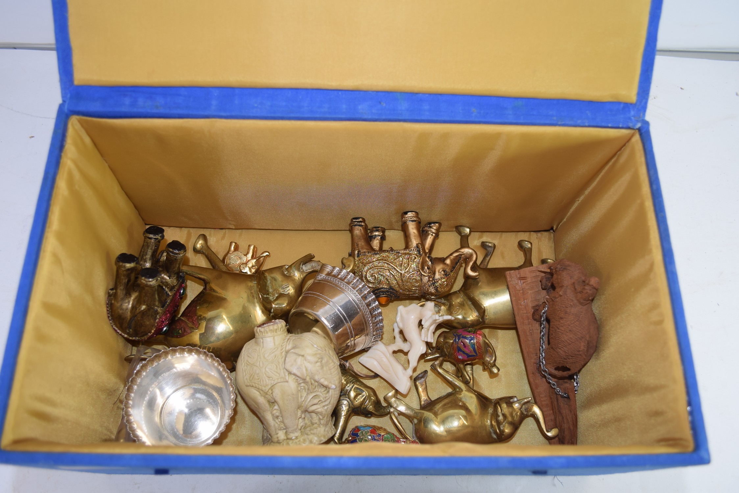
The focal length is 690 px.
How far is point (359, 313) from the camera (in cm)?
51.0
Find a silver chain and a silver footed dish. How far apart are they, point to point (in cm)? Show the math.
Silver chain: at (544, 361), depth ~ 51.2 cm
Silver footed dish: at (179, 399), depth ~ 51.3 cm
Offset across the image ~ 27.1 cm
Depth offset = 51.3 - 51.2 = 0.1 cm
Total distance = sqrt(offset across the image**2 + depth offset**2) = sqrt(27.1**2 + 0.1**2) = 27.1 cm
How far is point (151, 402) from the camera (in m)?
0.505
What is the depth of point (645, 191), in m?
0.480
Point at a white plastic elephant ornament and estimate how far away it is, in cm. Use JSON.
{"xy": [290, 384], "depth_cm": 45.6}
